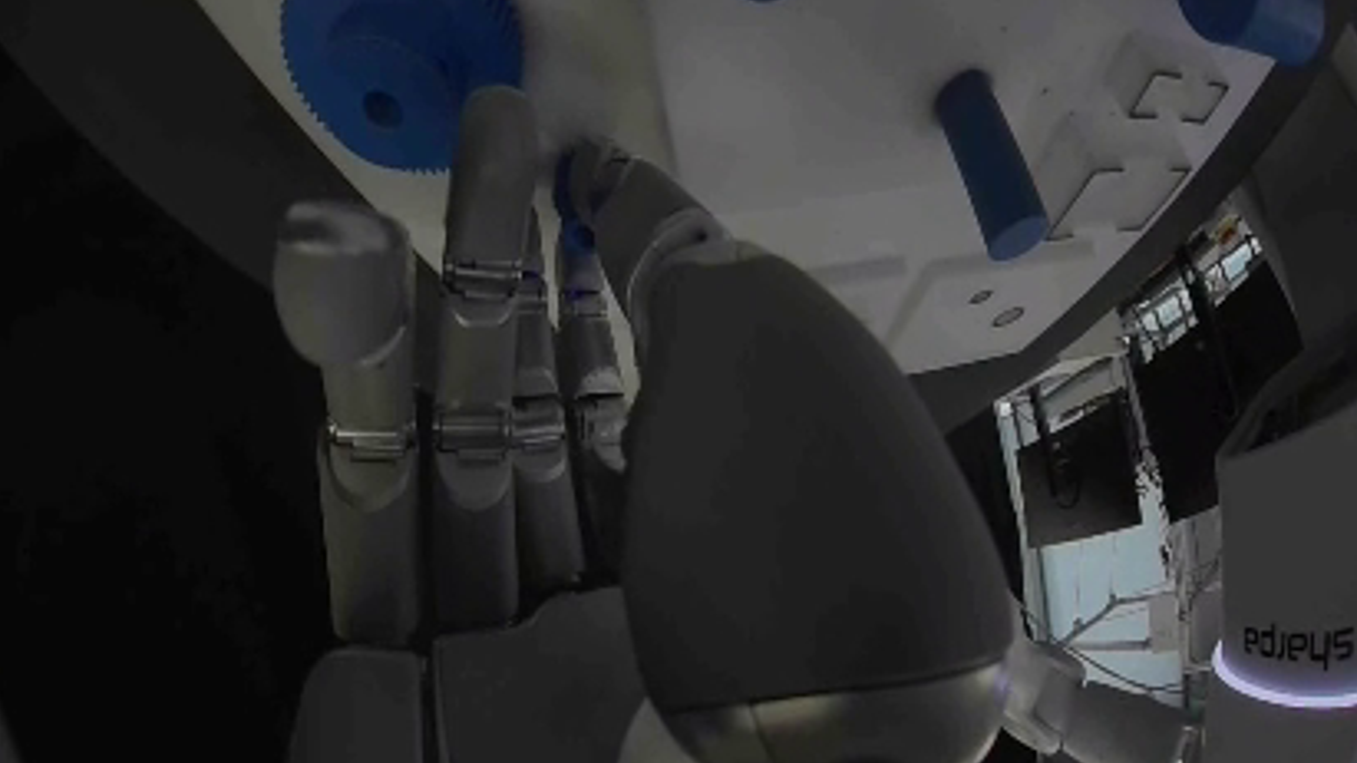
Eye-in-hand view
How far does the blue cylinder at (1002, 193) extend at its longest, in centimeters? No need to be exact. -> It comes to about 4 centimeters.
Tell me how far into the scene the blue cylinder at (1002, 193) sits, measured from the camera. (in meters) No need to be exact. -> It's roughly 0.08 meters from the lens.
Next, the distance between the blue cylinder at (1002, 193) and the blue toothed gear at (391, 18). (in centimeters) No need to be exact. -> It's about 14 centimeters.
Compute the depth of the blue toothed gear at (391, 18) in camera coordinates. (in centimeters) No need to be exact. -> 7 centimeters.
